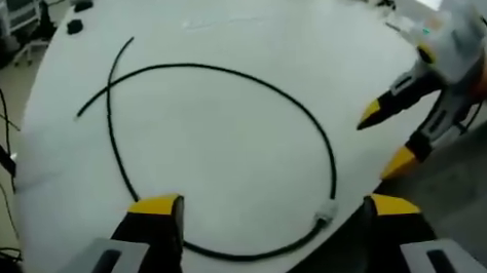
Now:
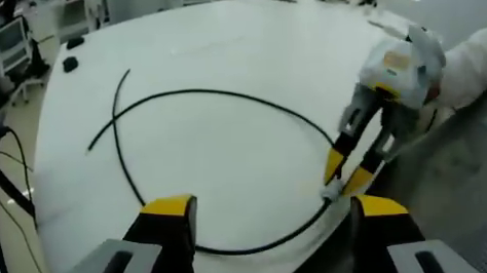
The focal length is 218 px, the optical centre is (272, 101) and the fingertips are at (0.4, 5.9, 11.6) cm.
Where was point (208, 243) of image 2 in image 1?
[195, 241]
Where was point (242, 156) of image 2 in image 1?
[241, 143]
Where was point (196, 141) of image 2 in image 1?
[193, 119]
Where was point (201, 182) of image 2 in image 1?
[192, 165]
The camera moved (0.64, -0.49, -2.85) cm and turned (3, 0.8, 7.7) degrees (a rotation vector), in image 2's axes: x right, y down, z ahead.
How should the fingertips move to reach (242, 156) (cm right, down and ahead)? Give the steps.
Same point in image 1: (241, 143)
Lens distortion: small
Corrected for the turn = (241, 143) rotated by (-3, -0.8, -7.7) degrees = (244, 159)
Shift in y = 159 - 156 = 3 px, too small to triangulate
Depth ≈ 32.2 cm
Right of the camera ≈ -4.5 cm
Down from the camera ≈ 8.4 cm
Offset = (right, down, depth) - fingertips = (-4.5, 8.4, 32.2) - (0.4, 5.9, 11.6) = (-4.9, 2.5, 20.6) cm
Between the fingers? no
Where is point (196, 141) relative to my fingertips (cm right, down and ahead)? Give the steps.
Same point in image 1: (193, 119)
Lens distortion: small
Corrected for the turn = (193, 119) rotated by (-3, -0.8, -7.7) degrees = (193, 141)
Shift in x = 193 - 196 = -3 px, too small to triangulate
Depth ≈ 33.6 cm
Right of the camera ≈ -12.3 cm
Down from the camera ≈ 6.5 cm
Offset = (right, down, depth) - fingertips = (-12.3, 6.5, 33.6) - (0.4, 5.9, 11.6) = (-12.7, 0.6, 22.0) cm
Between the fingers? no
